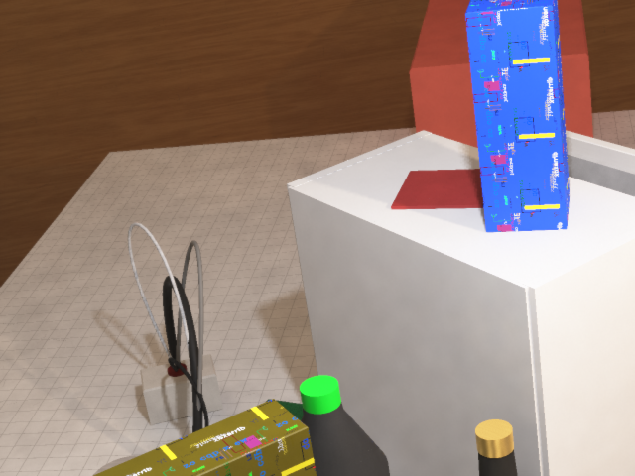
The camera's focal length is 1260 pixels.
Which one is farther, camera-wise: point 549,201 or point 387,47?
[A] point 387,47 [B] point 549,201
[A]
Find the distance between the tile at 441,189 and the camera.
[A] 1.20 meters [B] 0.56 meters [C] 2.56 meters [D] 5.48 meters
[A]
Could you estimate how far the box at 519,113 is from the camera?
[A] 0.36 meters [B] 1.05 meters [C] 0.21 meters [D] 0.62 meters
[B]
